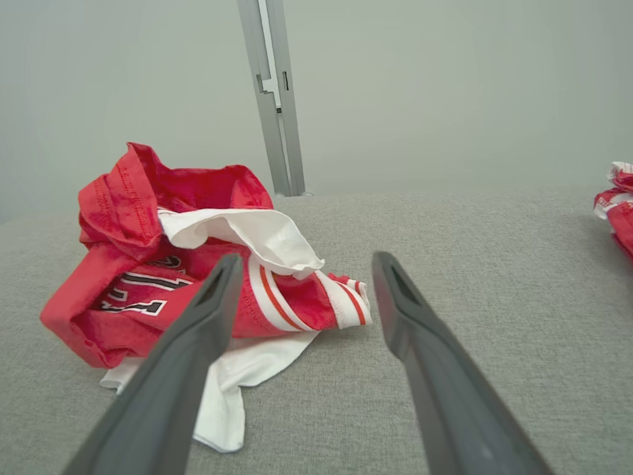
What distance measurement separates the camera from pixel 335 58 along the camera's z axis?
24.35 inches

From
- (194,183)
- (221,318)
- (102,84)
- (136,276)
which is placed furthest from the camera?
(102,84)

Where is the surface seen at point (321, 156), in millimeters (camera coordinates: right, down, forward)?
(10, -179, 725)

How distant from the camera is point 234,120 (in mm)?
702

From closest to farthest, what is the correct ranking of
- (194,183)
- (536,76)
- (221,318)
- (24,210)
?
1. (221,318)
2. (194,183)
3. (536,76)
4. (24,210)

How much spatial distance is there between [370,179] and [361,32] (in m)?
0.286

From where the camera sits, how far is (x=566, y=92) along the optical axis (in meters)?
0.606

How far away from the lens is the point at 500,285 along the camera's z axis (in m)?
0.264

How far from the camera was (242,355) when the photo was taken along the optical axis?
218 mm

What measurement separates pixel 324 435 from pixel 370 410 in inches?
1.18

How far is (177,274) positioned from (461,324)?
0.205 m

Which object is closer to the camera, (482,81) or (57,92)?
(482,81)

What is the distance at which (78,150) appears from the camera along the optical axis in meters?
0.772

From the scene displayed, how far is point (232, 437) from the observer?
0.178m

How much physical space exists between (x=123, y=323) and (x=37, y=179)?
92.4cm

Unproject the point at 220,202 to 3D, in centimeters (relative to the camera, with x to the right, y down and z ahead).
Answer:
(-9.8, -3.6, 32.6)

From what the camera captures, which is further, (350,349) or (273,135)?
(273,135)

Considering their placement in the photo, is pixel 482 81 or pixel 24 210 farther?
pixel 24 210

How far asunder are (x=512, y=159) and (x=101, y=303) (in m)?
0.746

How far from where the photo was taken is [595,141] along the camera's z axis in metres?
0.644

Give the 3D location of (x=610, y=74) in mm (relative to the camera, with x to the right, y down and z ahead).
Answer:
(520, -287, 582)

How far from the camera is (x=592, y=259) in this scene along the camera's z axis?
28.4cm

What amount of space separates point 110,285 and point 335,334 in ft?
0.533
